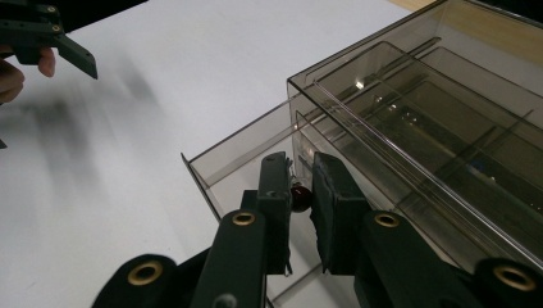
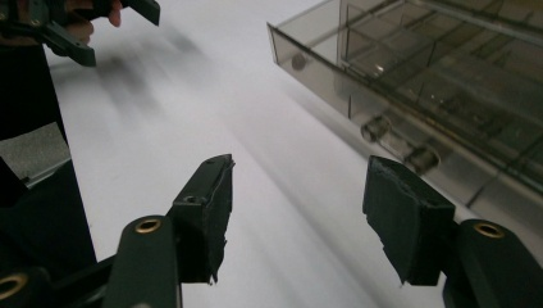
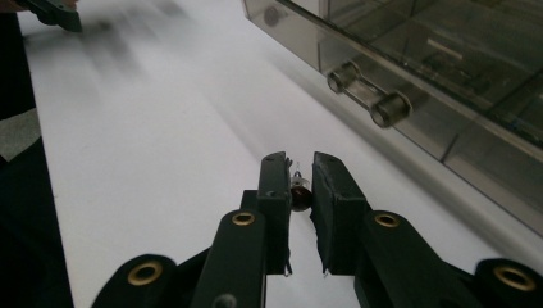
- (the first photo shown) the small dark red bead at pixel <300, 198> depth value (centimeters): 9.5
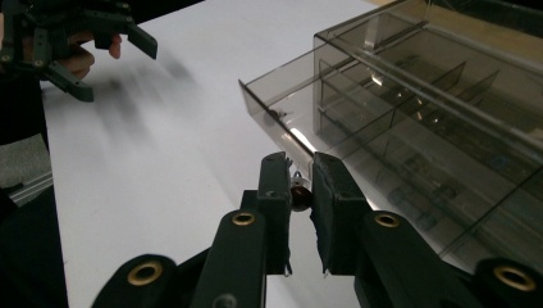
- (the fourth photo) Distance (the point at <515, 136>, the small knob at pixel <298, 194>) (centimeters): 10.8
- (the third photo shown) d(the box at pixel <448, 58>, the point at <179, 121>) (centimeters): 19.8
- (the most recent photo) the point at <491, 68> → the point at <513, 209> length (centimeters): 15.1
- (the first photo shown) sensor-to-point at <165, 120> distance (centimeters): 29.3
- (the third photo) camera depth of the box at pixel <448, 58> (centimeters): 14.8
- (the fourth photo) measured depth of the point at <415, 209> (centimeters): 20.2
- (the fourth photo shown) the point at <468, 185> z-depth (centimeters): 15.1
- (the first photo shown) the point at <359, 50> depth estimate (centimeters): 15.7
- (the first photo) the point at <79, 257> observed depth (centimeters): 22.0
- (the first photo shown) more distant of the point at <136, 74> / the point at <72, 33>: point at <72, 33>
